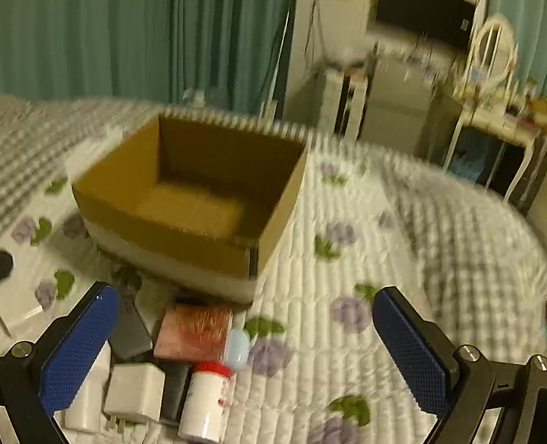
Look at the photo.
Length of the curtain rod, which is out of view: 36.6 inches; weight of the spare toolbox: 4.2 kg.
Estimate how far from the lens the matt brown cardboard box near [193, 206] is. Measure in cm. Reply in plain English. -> It's 41.3 cm away.
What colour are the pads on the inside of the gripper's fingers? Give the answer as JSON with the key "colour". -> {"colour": "blue"}
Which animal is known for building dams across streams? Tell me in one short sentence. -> Beavers are known for building dams across streams.
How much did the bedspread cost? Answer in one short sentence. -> I can't tell the price of the bedspread from a photo.
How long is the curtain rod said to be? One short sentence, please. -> The curtain rod is said to be 36.6 inches long.
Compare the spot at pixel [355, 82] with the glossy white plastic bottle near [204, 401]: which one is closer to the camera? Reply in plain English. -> Pretty sure it's the glossy white plastic bottle near [204, 401].
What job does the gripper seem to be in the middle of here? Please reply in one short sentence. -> It seems to be picking up small items on a bed, perhaps to put them in the open box.
